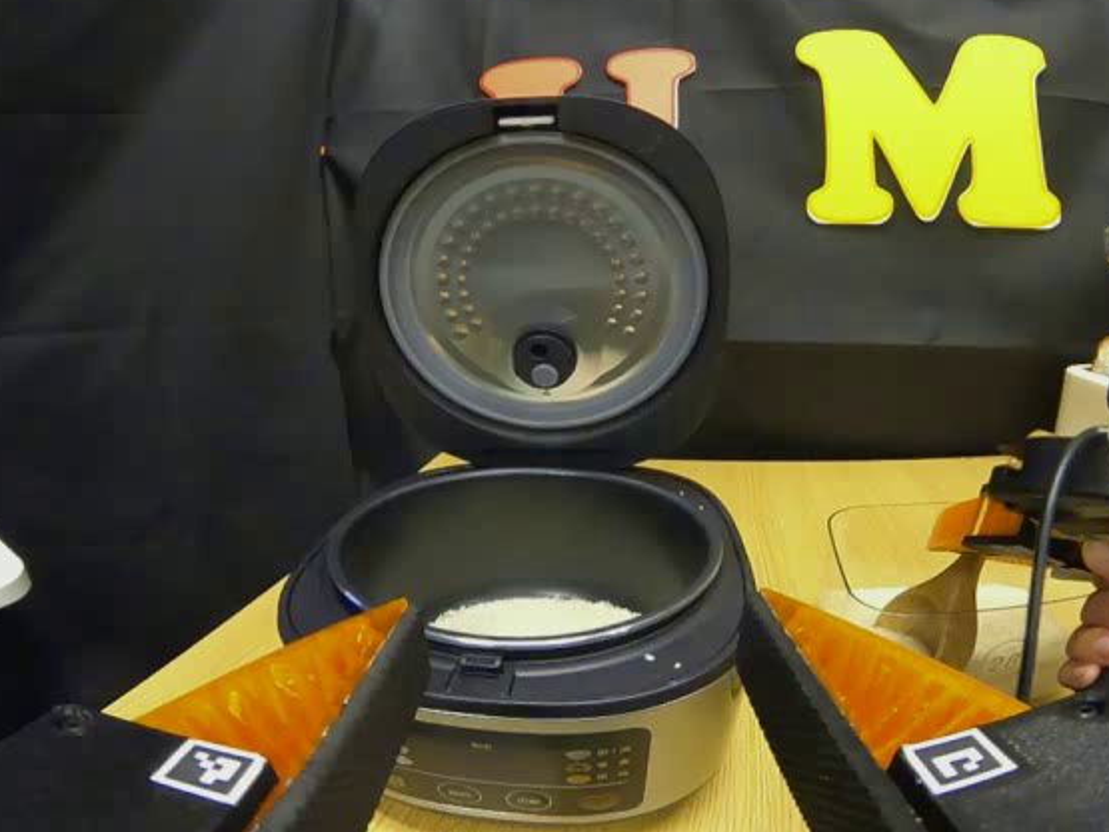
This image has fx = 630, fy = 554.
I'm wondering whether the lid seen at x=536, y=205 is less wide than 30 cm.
yes
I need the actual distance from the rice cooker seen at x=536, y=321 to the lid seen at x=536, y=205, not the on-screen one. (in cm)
~7.8 cm
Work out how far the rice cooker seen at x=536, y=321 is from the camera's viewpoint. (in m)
~0.368 m
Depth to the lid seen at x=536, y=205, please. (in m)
~0.333 m
